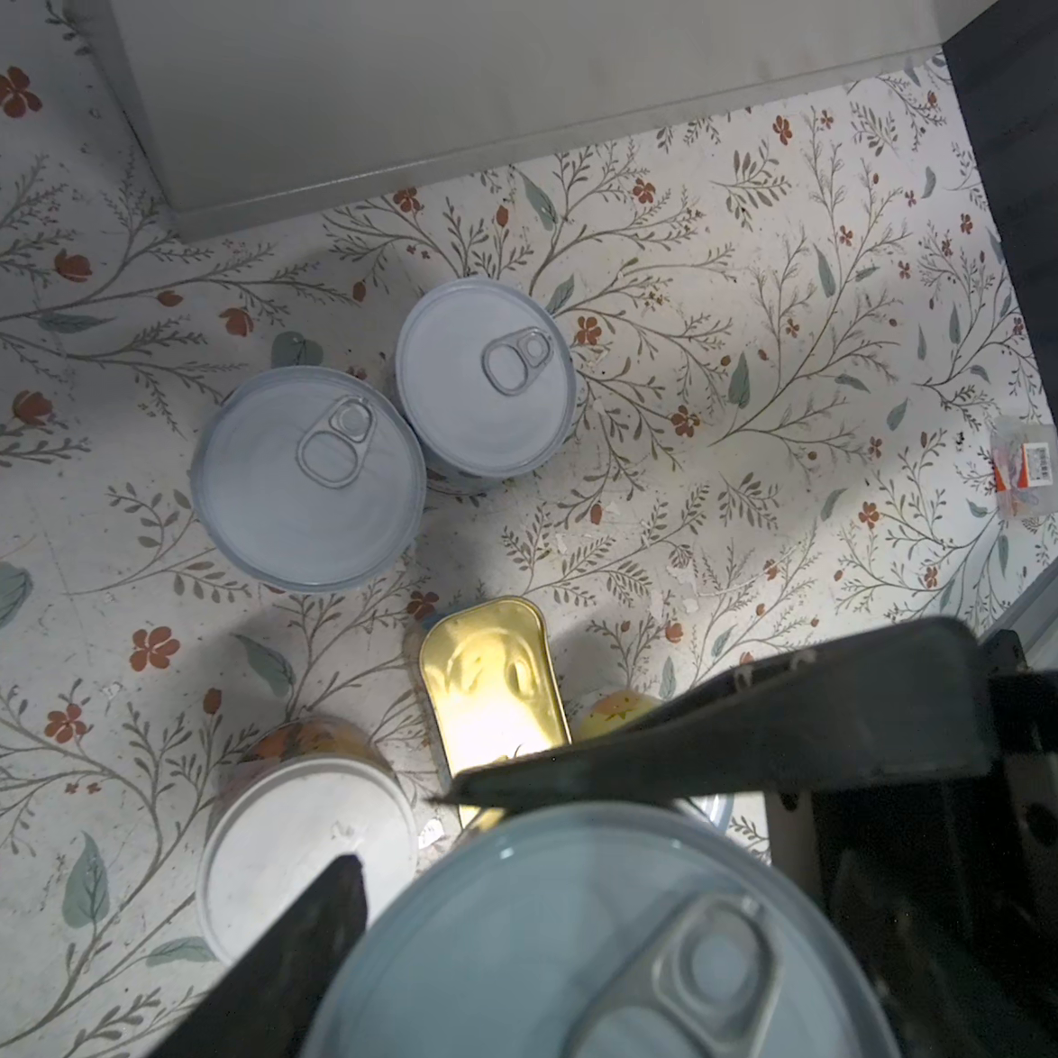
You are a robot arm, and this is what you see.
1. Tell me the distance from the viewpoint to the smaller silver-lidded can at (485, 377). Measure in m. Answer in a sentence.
The camera sees the smaller silver-lidded can at (485, 377) at a depth of 0.243 m.
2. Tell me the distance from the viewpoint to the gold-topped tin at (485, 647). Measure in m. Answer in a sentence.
The camera sees the gold-topped tin at (485, 647) at a depth of 0.251 m.
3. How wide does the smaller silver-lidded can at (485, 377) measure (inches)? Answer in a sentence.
The smaller silver-lidded can at (485, 377) is approximately 2.9 in in width.
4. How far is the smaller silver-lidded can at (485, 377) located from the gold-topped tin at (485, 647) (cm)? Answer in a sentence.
The actual distance between the smaller silver-lidded can at (485, 377) and the gold-topped tin at (485, 647) is close to 10.3 cm.
